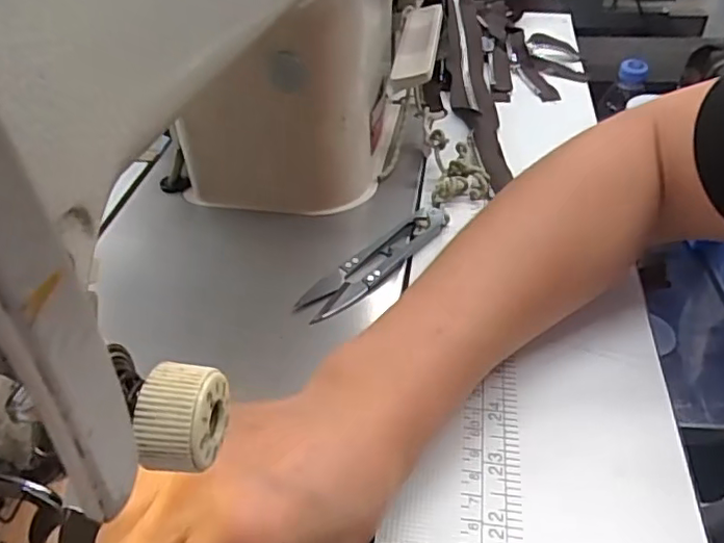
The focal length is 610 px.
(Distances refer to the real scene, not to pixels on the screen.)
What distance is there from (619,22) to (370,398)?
2384mm

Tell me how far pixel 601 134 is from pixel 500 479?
0.556 feet

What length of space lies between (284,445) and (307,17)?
20.1cm

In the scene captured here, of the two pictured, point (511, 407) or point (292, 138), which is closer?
point (511, 407)

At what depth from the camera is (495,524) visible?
22.6 cm

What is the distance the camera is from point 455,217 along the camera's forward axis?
36.0 centimetres

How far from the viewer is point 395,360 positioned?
0.747 ft

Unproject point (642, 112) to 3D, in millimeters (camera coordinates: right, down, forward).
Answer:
(135, -76, 295)

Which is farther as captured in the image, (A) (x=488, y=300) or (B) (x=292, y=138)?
(B) (x=292, y=138)

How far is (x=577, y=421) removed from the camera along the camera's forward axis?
260mm

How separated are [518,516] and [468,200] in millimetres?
201

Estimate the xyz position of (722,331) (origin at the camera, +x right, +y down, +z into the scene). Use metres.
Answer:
(0.375, 0.062, 0.638)

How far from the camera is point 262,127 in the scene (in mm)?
333

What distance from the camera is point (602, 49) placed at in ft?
5.439

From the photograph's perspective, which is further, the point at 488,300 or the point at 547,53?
the point at 547,53

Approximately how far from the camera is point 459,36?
0.509 m

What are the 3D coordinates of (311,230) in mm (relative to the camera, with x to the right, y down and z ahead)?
(-29, -24, 355)

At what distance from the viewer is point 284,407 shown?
0.668 feet

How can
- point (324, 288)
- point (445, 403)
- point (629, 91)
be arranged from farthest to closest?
1. point (629, 91)
2. point (324, 288)
3. point (445, 403)

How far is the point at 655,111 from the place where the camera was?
0.289 meters

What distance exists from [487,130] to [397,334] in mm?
239

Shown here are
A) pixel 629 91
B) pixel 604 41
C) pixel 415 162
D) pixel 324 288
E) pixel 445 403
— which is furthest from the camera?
pixel 604 41

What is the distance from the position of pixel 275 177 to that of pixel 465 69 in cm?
22.0
